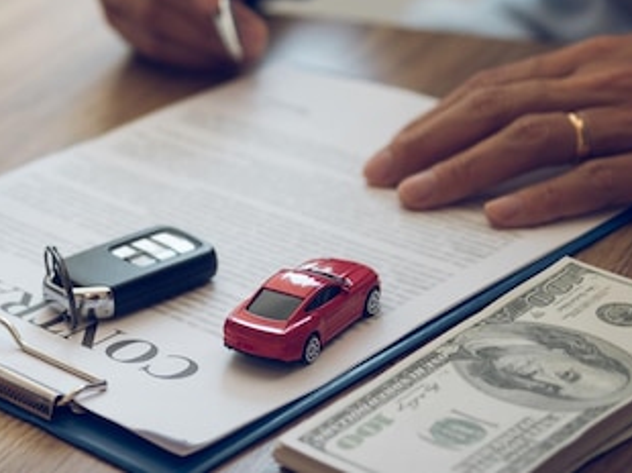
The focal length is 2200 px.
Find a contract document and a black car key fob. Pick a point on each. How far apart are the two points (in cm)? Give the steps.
Contract document: at (237, 206), depth ≈ 94.2 cm
Black car key fob: at (127, 274), depth ≈ 86.0 cm
Offset in the image plane ≈ 5.5 cm
Depth offset = 94.2 − 86.0 = 8.2 cm
Total distance = √(offset in the image plane² + depth offset²) = √(5.5² + 8.2²) = 9.9 cm
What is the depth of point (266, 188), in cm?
95.7
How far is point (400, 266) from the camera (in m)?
0.877
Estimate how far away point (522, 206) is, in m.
0.900
